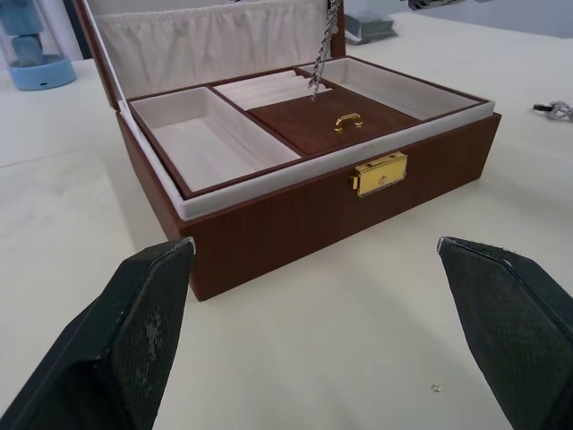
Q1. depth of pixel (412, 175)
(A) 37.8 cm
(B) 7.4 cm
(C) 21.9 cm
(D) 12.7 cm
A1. C

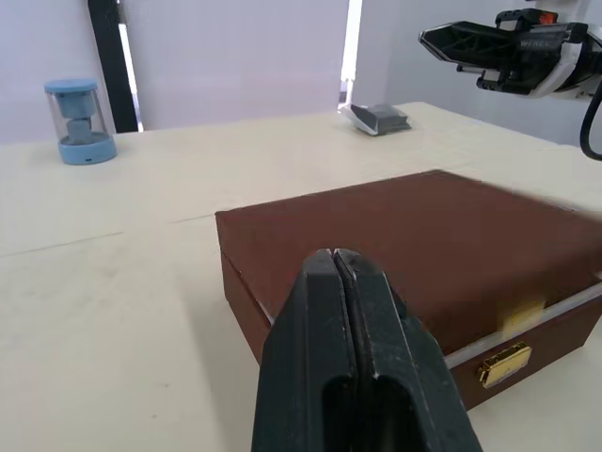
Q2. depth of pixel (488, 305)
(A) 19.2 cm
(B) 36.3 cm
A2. A

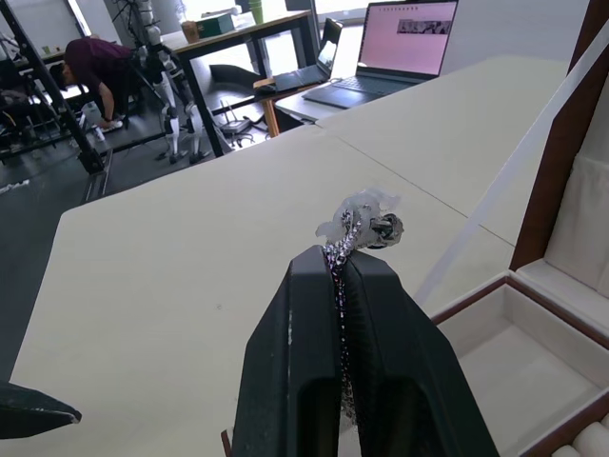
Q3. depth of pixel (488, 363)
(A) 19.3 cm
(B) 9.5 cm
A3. A

